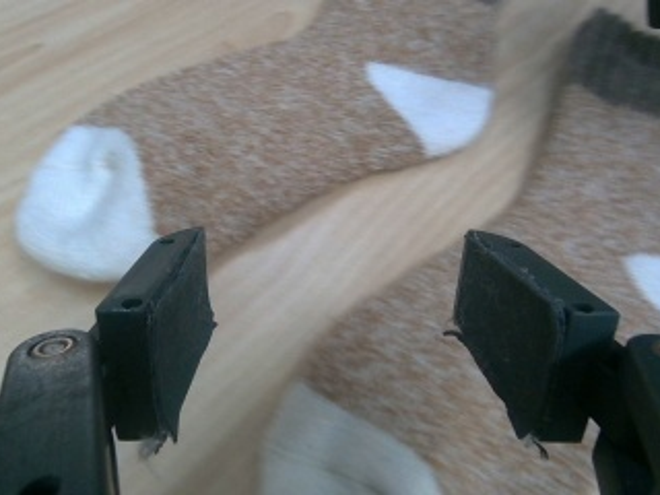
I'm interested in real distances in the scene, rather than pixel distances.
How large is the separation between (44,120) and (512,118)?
0.227 metres

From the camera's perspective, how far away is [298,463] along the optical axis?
14.4 cm

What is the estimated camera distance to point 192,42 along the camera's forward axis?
230mm

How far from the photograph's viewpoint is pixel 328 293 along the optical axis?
17.4 cm

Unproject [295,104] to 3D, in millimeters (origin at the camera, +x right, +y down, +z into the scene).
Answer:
(-16, -65, 204)

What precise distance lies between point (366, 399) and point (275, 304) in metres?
0.048

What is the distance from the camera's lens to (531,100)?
0.246 m

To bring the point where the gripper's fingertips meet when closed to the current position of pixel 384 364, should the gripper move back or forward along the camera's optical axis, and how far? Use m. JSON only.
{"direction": "forward", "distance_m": 0.040}

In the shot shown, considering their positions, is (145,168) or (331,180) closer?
(145,168)

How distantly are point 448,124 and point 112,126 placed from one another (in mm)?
151

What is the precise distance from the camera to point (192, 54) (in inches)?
8.89

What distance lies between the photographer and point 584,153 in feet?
0.702

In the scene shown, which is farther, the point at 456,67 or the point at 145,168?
the point at 456,67

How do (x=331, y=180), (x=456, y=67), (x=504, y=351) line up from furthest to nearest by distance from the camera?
1. (x=456, y=67)
2. (x=331, y=180)
3. (x=504, y=351)

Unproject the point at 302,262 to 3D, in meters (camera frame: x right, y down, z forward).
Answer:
(-0.011, 0.006, 0.179)

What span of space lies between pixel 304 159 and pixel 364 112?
0.137ft

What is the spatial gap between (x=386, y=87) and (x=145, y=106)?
11.2cm

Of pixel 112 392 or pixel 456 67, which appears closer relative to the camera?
pixel 112 392

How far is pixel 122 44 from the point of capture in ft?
0.730

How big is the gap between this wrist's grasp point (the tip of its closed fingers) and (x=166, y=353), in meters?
0.051

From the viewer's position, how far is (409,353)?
15.5 centimetres

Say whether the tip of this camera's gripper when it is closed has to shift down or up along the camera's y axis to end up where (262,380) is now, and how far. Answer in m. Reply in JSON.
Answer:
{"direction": "down", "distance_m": 0.039}

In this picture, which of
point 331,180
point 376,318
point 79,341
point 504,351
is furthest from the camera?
point 331,180

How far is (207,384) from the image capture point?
0.151 metres

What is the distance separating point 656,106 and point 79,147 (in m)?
0.273

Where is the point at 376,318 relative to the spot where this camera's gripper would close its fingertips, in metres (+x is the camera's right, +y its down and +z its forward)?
(0.016, 0.018, 0.051)

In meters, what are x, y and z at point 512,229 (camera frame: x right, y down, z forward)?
(0.074, -0.007, 0.188)
